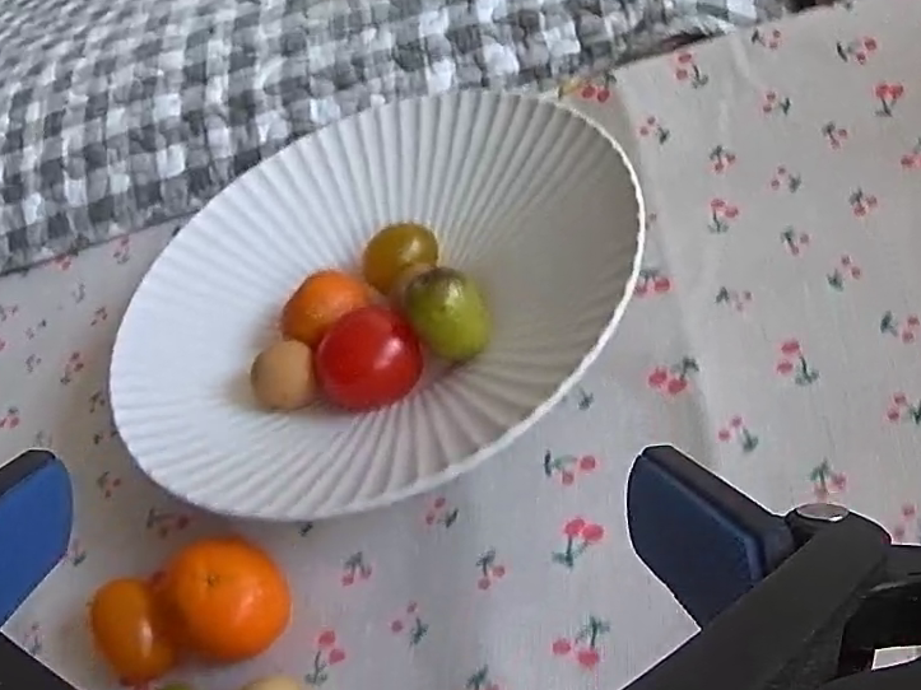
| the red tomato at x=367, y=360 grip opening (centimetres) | 3.9 |
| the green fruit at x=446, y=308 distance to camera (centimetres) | 32.7 |
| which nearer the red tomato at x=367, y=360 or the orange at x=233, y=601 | orange |
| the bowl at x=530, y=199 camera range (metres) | 0.371 |
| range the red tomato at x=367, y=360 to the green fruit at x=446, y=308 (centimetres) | 3.4 |
